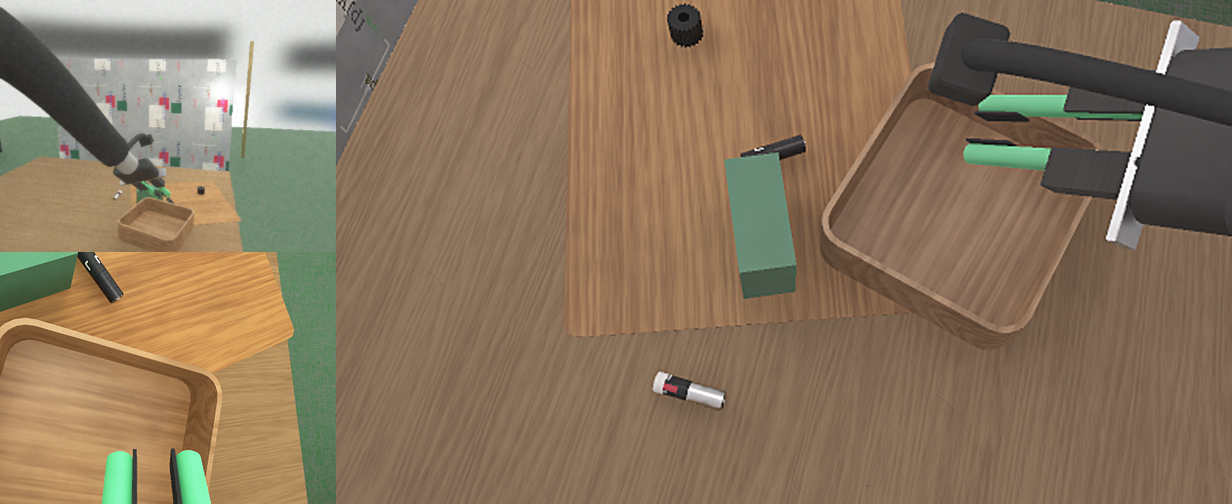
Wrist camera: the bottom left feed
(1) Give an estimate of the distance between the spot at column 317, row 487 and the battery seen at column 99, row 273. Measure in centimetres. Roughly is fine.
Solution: Somewhere around 134 cm.
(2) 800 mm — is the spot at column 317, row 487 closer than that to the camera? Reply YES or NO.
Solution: NO
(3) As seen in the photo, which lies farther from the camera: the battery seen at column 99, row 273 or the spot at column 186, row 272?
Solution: Looks like the spot at column 186, row 272.
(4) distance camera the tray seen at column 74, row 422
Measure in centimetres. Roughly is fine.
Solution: I'd estimate 22 cm.
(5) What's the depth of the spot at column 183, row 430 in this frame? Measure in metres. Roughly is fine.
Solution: Close to 0.26 m.
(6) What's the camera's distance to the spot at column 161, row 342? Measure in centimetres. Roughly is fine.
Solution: That's 26 cm.
